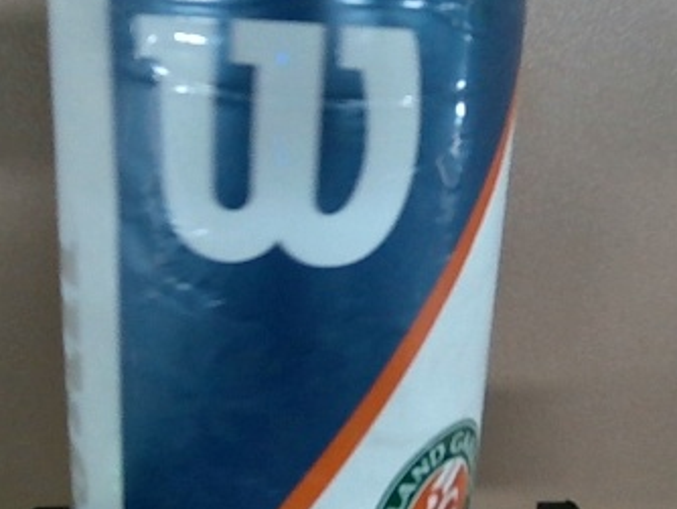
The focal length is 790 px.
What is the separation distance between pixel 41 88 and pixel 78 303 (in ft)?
0.22

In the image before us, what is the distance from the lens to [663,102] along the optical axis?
0.17 meters

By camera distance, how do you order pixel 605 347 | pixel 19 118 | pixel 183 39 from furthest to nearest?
pixel 605 347 > pixel 19 118 > pixel 183 39

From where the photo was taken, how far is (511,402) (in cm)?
18.7

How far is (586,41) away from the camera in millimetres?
161

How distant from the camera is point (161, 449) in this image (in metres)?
0.11

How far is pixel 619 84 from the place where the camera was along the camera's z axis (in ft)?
0.54

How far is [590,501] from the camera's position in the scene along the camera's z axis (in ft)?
0.65

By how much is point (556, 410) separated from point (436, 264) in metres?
0.10

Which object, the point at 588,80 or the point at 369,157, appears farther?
the point at 588,80

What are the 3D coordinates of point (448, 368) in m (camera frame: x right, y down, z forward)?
(0.016, 0.016, 0.112)

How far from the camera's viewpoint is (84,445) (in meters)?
0.12

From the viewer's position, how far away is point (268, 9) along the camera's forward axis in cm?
9.0

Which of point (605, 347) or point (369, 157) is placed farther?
point (605, 347)

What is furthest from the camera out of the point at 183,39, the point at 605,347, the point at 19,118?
the point at 605,347

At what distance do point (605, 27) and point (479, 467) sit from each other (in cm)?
10.6

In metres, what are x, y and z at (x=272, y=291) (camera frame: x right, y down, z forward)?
(-0.008, 0.005, 0.100)

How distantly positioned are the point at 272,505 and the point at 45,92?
9.9 centimetres

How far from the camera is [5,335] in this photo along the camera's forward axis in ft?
0.58

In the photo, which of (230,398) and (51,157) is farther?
(51,157)

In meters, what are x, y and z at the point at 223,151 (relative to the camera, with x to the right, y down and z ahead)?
(-0.014, -0.013, 0.095)

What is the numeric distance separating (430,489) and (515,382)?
74mm
